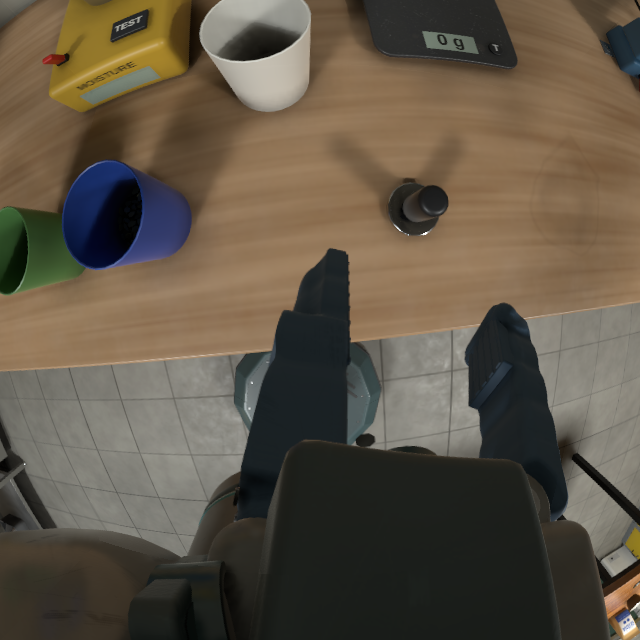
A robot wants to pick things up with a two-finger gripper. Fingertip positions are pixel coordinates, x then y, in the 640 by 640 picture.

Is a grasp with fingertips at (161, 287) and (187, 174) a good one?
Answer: No

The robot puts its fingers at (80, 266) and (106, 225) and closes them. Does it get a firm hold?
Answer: Yes

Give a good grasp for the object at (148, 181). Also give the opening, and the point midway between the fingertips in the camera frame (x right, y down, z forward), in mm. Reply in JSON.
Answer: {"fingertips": [[127, 275], [155, 167]], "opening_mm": 90, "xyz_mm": [-143, -78, 224]}

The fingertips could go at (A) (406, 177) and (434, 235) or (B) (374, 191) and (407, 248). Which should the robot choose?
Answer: A

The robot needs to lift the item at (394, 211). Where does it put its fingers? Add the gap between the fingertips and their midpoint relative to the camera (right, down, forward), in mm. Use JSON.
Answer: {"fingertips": [[407, 181], [431, 232]], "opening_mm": 48, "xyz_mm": [84, -96, 256]}

